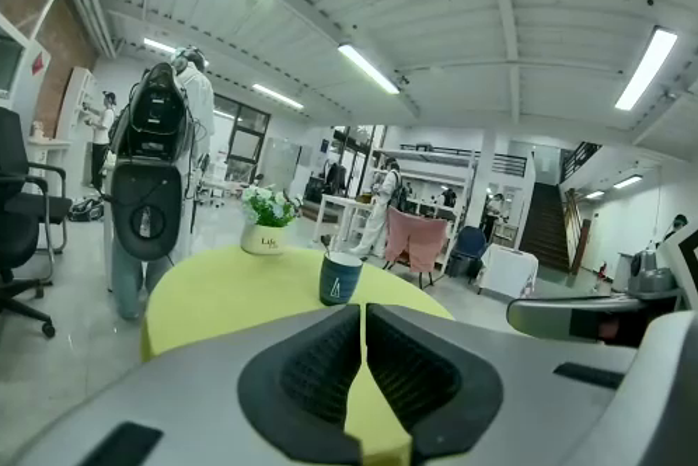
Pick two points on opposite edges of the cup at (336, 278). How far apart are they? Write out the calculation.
Physical size ≈ 7.5 cm
Edges: (319, 275), (358, 283)
Size in the image = √((358 − 319)² + (283 − 275)²) = 40 px
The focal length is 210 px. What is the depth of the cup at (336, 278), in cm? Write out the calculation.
Depth = focal length × physical size / size in the image = 210 × 7.5 / 40 = 39.4 cm
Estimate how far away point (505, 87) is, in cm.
261.1
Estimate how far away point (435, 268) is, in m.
3.325
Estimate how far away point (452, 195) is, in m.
3.522
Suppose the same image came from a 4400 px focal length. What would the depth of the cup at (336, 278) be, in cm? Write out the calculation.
Depth = focal length × physical size / size in the image = 4400 × 7.5 / 40 = 825.0 cm
